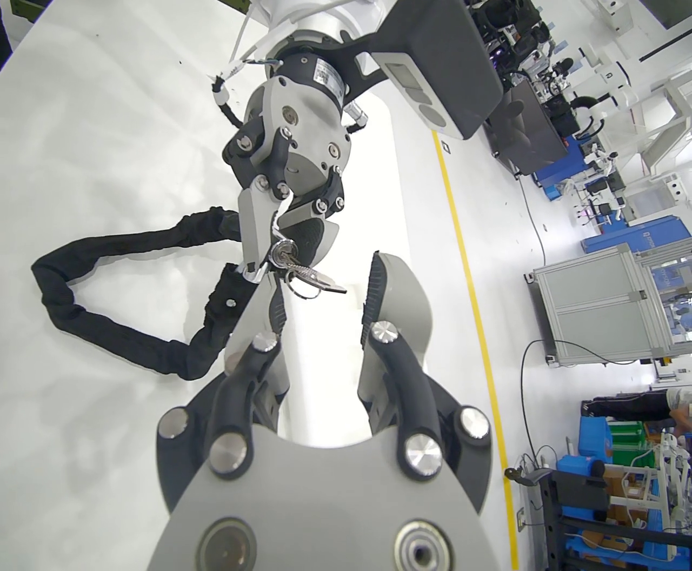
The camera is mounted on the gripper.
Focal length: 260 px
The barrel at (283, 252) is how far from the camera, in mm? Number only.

160

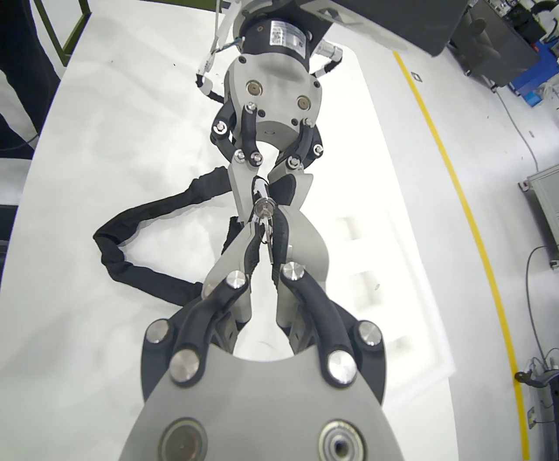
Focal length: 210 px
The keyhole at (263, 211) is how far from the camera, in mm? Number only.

137

